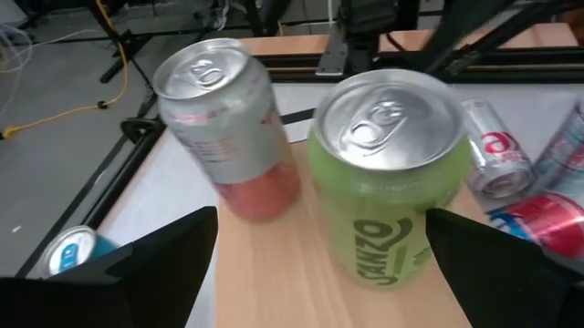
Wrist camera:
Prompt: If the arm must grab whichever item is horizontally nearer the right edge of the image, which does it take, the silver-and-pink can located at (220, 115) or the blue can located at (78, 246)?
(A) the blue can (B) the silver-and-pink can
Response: B

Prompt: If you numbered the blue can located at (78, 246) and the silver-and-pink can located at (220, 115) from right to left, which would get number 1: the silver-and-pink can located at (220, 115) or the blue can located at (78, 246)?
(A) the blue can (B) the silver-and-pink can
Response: B

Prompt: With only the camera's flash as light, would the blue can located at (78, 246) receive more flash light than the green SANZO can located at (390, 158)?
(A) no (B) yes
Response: A

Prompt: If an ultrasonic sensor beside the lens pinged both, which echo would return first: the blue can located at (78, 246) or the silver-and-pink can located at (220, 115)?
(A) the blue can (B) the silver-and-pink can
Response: B

